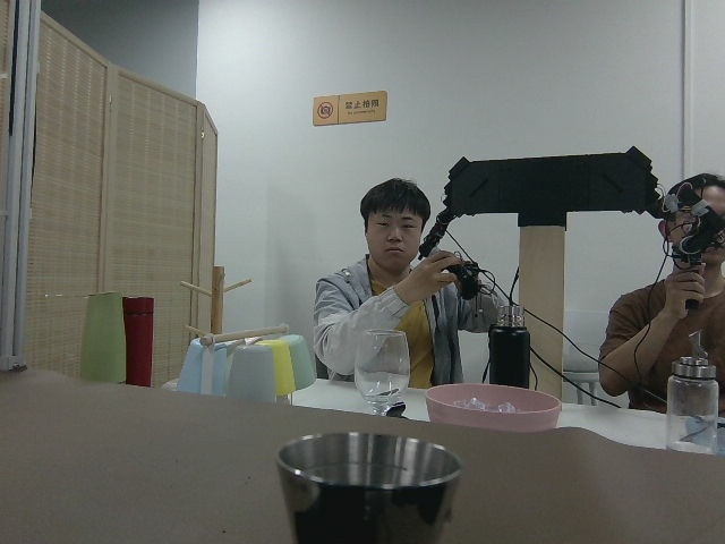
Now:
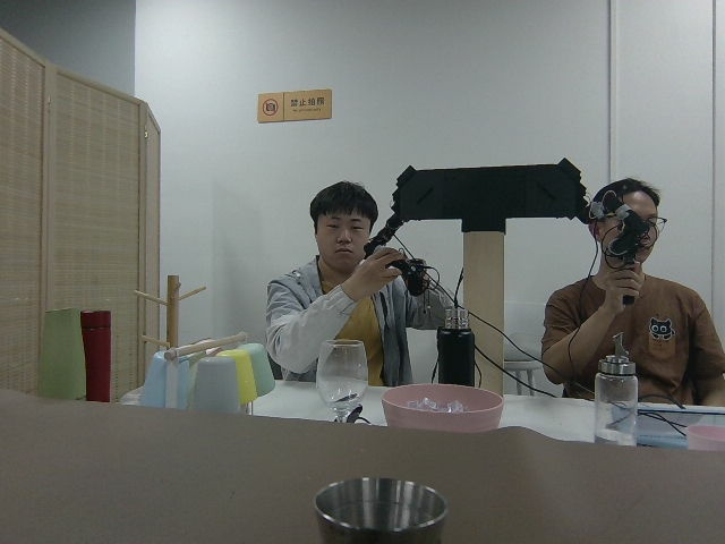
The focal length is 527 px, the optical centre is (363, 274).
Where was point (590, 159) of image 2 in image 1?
[662, 158]
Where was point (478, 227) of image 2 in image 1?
[536, 221]
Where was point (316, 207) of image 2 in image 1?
[367, 205]
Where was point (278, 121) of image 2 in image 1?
[332, 124]
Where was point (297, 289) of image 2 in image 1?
[346, 288]
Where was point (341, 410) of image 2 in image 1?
[380, 405]
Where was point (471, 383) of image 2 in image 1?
[525, 385]
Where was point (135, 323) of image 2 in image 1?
[187, 320]
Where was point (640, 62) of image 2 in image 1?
[718, 55]
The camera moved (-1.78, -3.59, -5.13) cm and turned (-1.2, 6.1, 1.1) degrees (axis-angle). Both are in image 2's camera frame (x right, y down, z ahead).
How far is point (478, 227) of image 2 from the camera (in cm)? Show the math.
Same point in image 1: (536, 221)
Lens distortion: small
With the camera's turn undone = (536, 221) rotated by (1.2, -6.1, -1.1) degrees = (475, 209)
Parallax in y = 209 - 227 = -18 px
Pixels from centre = 209 - 274 = -65 px
Depth = (focal length × move down - pixels from centre × move ahead) / parallax = (527 × (-3.59) - (-65) × (-5.13)) / (-18) = (-1891.93 - 333.45) / (-18) = -2225.38 / (-18) = 123.6 cm
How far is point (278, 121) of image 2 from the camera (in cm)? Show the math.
Same point in image 1: (332, 124)
Lens distortion: small
With the camera's turn undone = (332, 124) rotated by (1.2, -6.1, -1.1) degrees = (272, 111)
Parallax in y = 111 - 121 = -10 px
Pixels from centre = 111 - 274 = -163 px
Depth = (focal length × move down - pixels from centre × move ahead) / parallax = (527 × (-3.59) - (-163) × (-5.13)) / (-10) = (-1891.93 - 836.19) / (-10) = -2728.12 / (-10) = 272.8 cm
